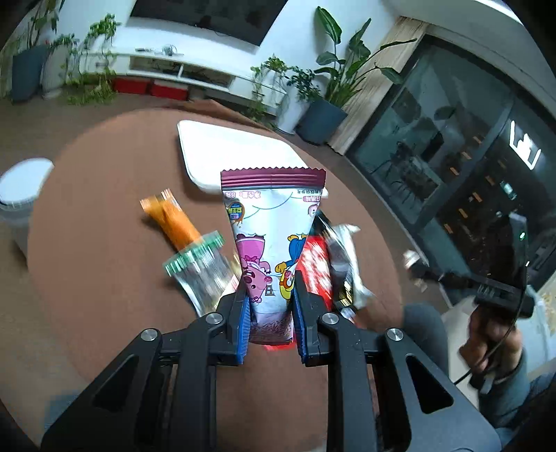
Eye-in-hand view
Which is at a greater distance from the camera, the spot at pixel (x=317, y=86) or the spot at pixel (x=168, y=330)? The spot at pixel (x=317, y=86).
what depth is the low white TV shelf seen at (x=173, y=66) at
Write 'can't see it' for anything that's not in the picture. ~1580 millimeters.
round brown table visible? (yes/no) Yes.
